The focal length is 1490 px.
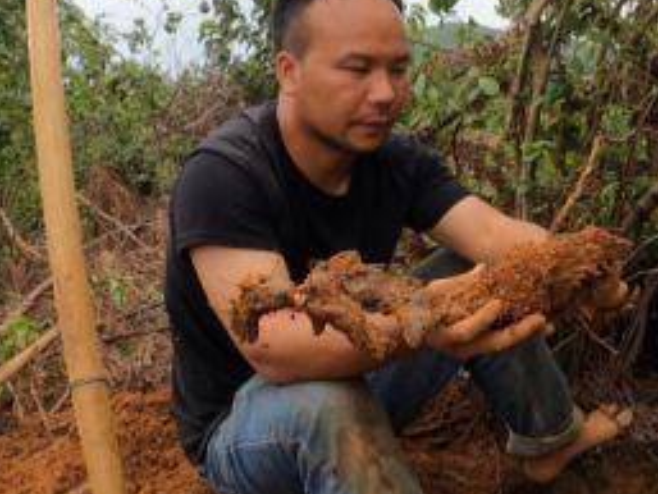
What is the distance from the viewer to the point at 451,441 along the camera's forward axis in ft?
11.8

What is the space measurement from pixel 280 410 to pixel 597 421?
85 centimetres

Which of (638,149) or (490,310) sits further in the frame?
(638,149)

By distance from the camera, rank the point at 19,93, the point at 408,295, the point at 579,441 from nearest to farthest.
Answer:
1. the point at 408,295
2. the point at 579,441
3. the point at 19,93

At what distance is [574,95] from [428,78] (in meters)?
0.42

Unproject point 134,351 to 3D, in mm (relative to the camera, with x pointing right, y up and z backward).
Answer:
(-531, -290, -4194)

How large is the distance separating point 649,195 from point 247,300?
148 cm

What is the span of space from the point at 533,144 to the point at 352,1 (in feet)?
2.43

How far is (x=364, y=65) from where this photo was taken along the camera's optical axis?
2.90 metres

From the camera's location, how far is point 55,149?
2.67m

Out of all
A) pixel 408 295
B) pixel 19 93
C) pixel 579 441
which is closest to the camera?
pixel 408 295

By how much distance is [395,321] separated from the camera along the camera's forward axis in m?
2.41

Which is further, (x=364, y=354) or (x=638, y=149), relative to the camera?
(x=638, y=149)

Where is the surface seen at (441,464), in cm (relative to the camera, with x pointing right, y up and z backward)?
(26, -51, -347)

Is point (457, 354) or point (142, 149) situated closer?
point (457, 354)

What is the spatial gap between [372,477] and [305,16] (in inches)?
35.4

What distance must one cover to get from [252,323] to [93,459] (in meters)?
0.44

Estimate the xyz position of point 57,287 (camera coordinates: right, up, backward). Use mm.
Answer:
(-468, -72, -2666)

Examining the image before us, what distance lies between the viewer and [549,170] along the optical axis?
3.58 m

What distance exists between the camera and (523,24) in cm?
371

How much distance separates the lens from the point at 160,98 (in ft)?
21.6

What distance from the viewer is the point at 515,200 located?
11.8 ft

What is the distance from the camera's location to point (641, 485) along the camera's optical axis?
11.3 feet
